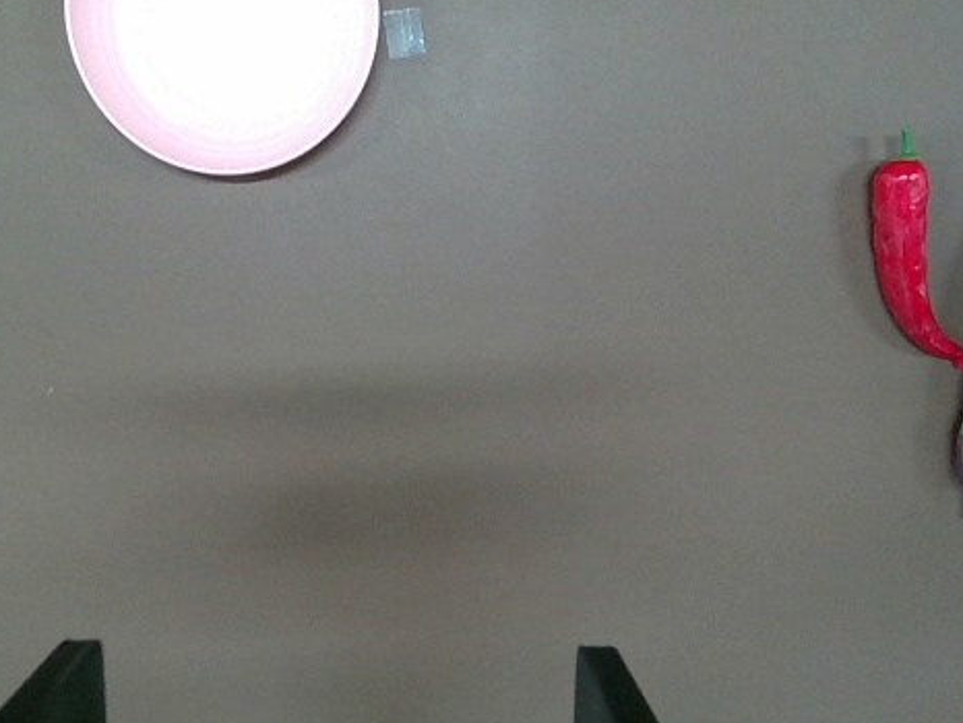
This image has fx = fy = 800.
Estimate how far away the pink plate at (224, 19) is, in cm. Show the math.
Physical span ~ 19.5 cm
Edge pixels: (67, 14), (379, 14)
Apparent span = 379 - 67 = 312 px
Depth = focal length * physical span / apparent span = 800 * 19.5 / 312 = 50.0 cm
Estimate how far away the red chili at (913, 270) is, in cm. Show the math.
Physical span ~ 13.8 cm
Edge pixels: (888, 162), (933, 353)
Apparent span = sqrt((933 - 888)**2 + (353 - 162)**2) = 196 px
Depth = focal length * physical span / apparent span = 800 * 13.8 / 196 = 56.3 cm
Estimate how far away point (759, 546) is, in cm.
58.6
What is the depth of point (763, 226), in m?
0.544
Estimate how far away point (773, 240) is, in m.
0.546
